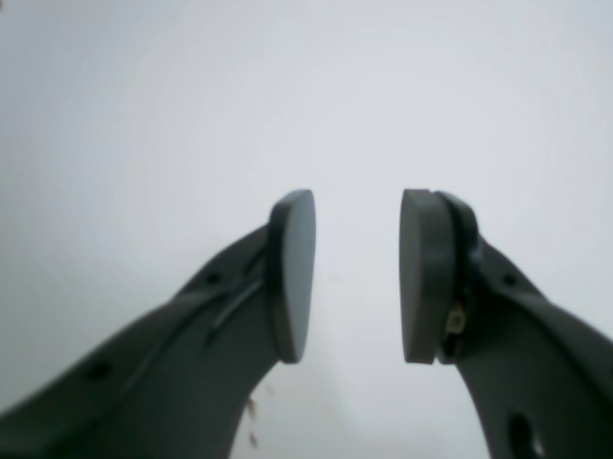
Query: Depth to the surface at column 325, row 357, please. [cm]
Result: approx. 19.0 centimeters
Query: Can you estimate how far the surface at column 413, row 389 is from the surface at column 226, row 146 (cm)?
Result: approx. 18.4 centimeters
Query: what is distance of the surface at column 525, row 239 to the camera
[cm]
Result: approx. 20.0 centimeters
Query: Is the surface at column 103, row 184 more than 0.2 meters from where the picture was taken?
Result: yes
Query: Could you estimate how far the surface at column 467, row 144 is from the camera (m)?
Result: approx. 0.230 meters
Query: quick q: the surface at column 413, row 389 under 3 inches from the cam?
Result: no
